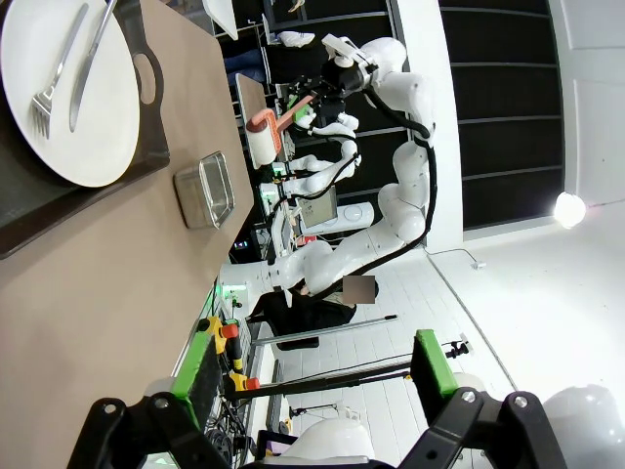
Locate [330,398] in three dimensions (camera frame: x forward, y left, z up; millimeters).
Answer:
(2960, -175, -1411)

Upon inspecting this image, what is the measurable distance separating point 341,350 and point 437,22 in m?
4.362

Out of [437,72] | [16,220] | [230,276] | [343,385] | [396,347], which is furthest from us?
[437,72]

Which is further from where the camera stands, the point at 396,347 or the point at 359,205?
the point at 359,205

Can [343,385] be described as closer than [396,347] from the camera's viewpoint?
Yes

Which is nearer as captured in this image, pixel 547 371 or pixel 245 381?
pixel 245 381

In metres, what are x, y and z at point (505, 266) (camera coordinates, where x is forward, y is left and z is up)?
(4.149, -2.535, -0.339)

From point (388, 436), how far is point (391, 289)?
2.219 metres

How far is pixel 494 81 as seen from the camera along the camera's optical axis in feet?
13.904

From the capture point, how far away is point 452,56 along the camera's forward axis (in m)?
4.175

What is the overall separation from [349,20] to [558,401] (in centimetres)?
505.0

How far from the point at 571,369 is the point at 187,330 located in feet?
10.601

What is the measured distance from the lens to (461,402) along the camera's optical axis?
0.096 meters

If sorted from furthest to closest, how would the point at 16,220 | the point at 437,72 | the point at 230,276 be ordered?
the point at 437,72 → the point at 230,276 → the point at 16,220

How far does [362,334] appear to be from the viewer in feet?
12.183

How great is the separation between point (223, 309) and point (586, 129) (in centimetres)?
539.1

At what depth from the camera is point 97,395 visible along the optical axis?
0.924 ft

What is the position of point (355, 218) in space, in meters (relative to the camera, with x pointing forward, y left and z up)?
(4.819, -0.614, 0.299)

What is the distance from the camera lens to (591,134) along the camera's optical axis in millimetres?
3764

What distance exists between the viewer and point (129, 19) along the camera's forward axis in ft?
1.315

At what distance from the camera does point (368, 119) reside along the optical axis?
4.749 m

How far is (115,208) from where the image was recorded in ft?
1.270

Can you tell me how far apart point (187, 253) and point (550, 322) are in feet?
11.977
